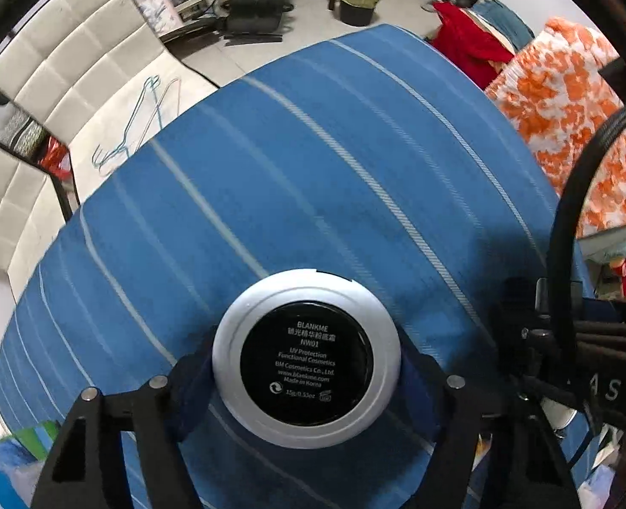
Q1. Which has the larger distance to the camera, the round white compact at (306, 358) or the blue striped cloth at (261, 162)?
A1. The blue striped cloth

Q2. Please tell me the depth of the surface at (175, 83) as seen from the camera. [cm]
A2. Approx. 45.3 cm

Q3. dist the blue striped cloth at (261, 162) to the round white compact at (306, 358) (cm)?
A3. Approx. 9.2 cm

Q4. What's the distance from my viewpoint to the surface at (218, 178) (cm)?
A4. Approx. 12.0 cm

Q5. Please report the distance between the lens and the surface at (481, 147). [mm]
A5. Approx. 128 mm

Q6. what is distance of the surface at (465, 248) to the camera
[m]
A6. Approx. 0.120 m

